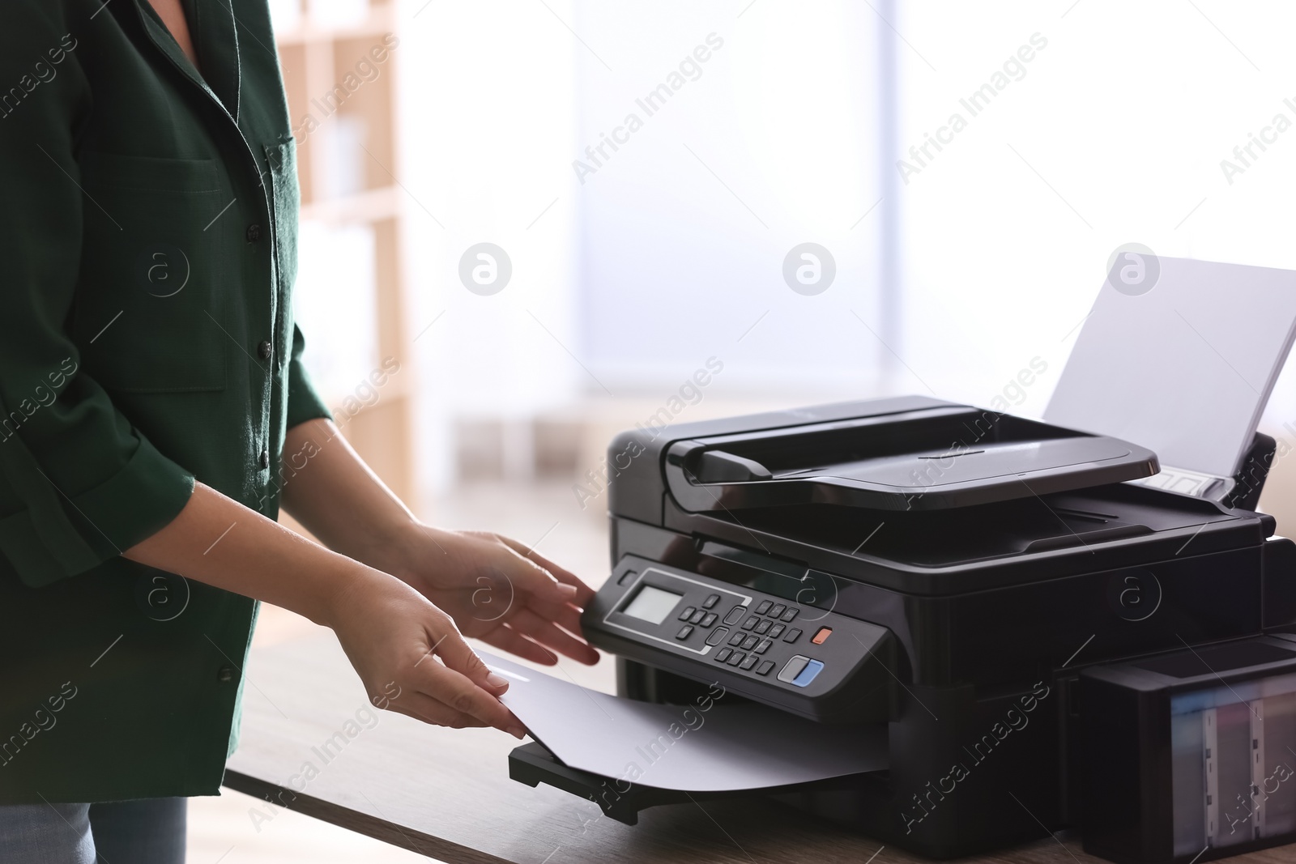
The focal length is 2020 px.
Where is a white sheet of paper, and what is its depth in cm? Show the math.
Pixel: (684, 738)
Edge pixels: (505, 702), (883, 764)
Size in pixels = √((883 - 505)² + (764 - 702)²) = 383 px
Physical size ≈ 23.7 cm
Distance from the camera = focal length × physical size / size in pixels = 2020 × 23.7 / 383 = 125.0 cm
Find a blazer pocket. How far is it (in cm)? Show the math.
Pixel: (153, 274)
Edge pixels: (151, 158), (155, 391)
Size in pixels = √((155 - 151)² + (391 - 158)²) = 233 px
Physical size ≈ 13.9 cm
Distance from the camera = focal length × physical size / size in pixels = 2020 × 13.9 / 233 = 120.5 cm
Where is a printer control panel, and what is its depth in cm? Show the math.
Pixel: (742, 641)
Edge pixels: (596, 597), (887, 683)
Size in pixels = √((887 - 596)² + (683 - 597)²) = 303 px
Physical size ≈ 18.8 cm
Distance from the camera = focal length × physical size / size in pixels = 2020 × 18.8 / 303 = 125.3 cm
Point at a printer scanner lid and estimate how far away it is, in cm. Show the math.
Pixel: (891, 457)
Edge pixels: (661, 466), (1151, 453)
Size in pixels = √((1151 - 661)² + (466 - 453)²) = 490 px
Physical size ≈ 32.2 cm
Distance from the camera = focal length × physical size / size in pixels = 2020 × 32.2 / 490 = 132.7 cm
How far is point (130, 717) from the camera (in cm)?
123.6
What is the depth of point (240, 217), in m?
1.254
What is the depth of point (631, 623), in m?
1.342
